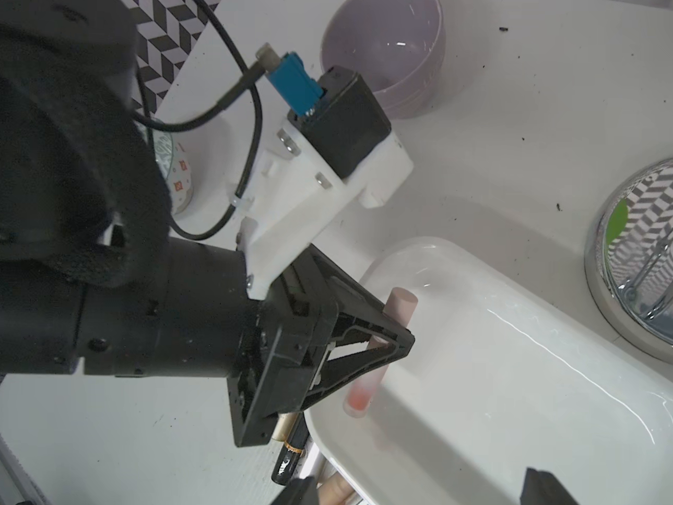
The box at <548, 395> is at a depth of 0.231m.
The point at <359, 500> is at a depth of 0.260m.
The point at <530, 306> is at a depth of 0.207m.
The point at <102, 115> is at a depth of 0.096m.
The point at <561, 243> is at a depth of 0.261m.
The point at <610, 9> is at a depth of 0.306m.
